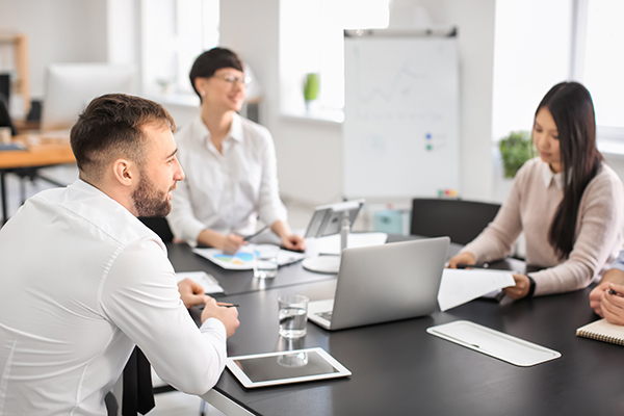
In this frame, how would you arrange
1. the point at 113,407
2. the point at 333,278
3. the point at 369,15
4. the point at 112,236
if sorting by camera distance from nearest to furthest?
the point at 112,236, the point at 113,407, the point at 333,278, the point at 369,15

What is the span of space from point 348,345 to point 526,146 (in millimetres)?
2909

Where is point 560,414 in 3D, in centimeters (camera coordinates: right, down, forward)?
(44, 37, 112)

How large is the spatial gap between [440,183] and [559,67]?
1171mm

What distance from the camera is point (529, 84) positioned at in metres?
4.24

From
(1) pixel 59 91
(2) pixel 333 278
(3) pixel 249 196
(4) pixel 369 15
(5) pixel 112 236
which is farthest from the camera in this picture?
(4) pixel 369 15

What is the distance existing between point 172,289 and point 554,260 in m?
1.46

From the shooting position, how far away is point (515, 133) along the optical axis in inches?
158

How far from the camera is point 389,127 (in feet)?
12.6

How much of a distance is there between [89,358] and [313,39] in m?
5.40

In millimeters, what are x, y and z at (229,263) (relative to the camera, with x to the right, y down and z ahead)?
(-272, 183, 2086)

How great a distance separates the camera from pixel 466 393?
1200mm

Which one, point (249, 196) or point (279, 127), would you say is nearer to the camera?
point (249, 196)

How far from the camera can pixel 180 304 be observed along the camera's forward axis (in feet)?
3.92

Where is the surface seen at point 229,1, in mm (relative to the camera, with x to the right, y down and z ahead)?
(-883, -2205, 6766)

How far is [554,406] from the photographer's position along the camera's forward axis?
3.79 feet

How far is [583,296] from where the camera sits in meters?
1.83

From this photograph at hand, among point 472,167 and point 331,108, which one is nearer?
point 472,167

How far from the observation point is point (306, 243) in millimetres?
2412

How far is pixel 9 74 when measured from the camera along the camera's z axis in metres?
7.99

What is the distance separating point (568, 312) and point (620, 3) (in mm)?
2769

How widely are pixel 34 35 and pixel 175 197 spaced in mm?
8017

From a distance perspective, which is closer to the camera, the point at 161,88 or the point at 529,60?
the point at 529,60
